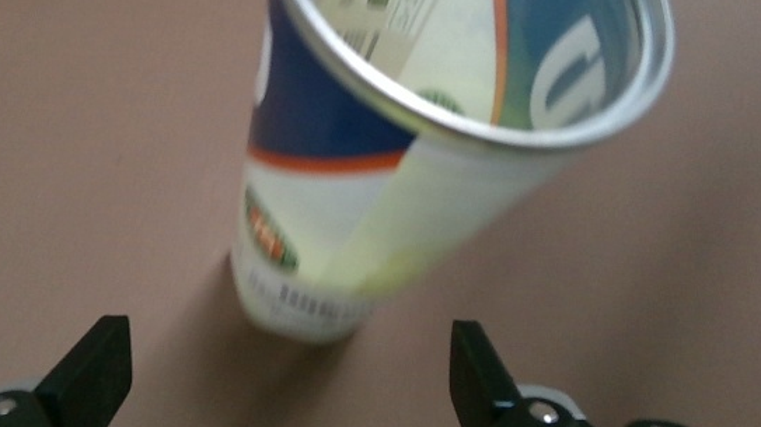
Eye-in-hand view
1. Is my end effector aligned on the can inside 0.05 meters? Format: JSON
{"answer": false}
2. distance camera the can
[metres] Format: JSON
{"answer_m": 0.158}
